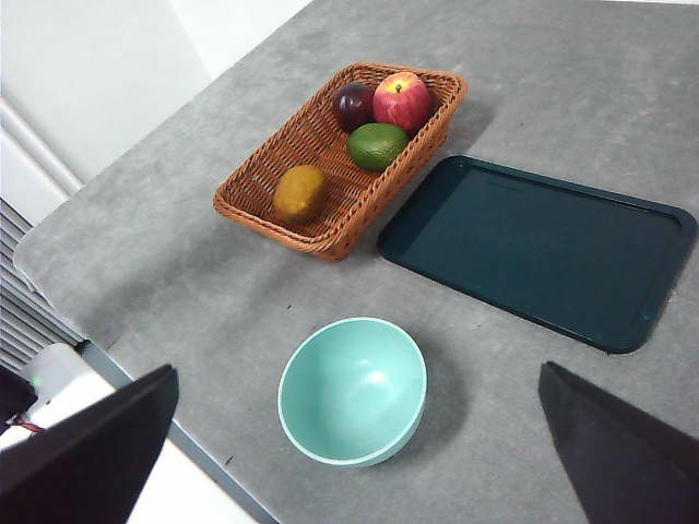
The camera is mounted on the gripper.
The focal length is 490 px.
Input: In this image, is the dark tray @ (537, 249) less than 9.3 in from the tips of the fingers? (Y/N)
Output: N
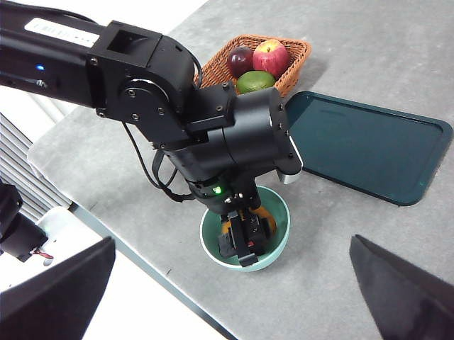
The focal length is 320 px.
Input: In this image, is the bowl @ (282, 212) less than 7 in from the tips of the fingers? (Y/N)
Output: N
